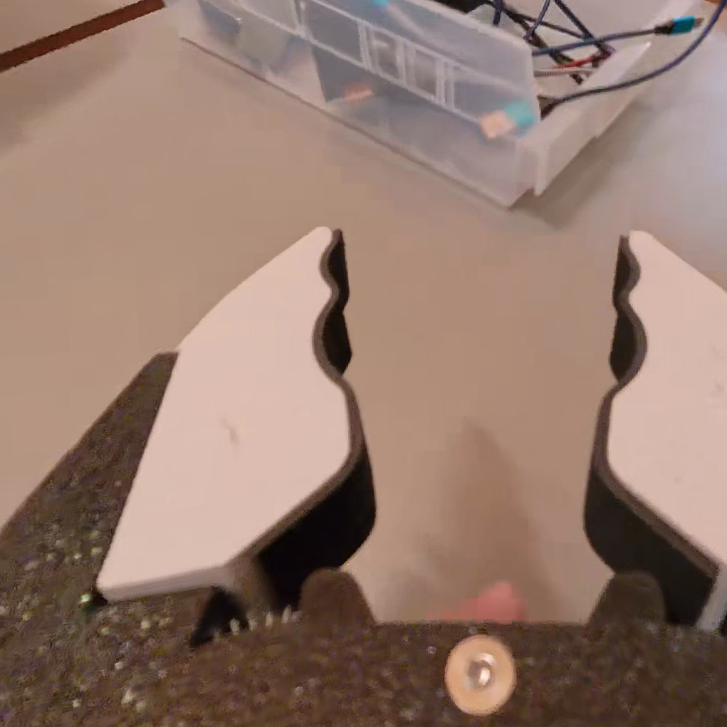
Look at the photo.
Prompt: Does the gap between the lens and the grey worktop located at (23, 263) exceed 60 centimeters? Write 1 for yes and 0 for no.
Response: 0

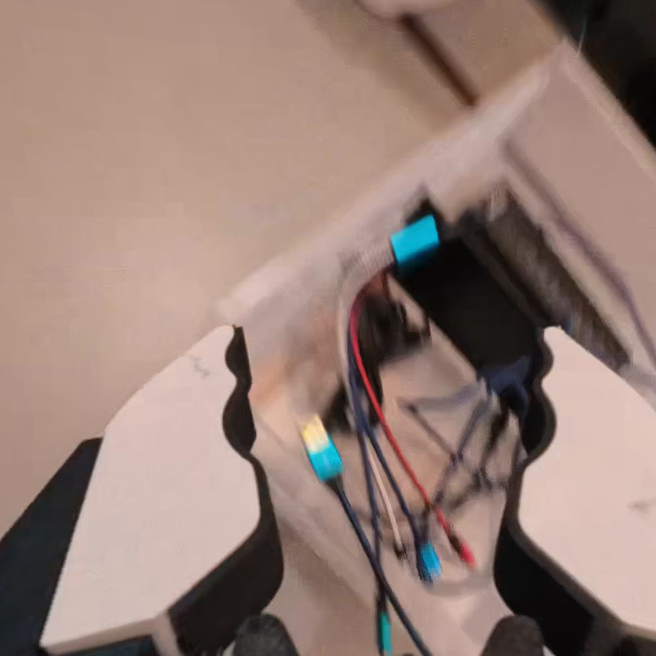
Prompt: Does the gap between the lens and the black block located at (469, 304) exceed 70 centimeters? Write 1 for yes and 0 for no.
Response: 0

